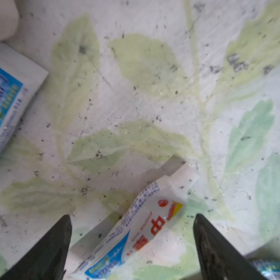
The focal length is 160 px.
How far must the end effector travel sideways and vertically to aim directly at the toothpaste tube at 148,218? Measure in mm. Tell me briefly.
8 millimeters right and 3 millimeters up, roughly.
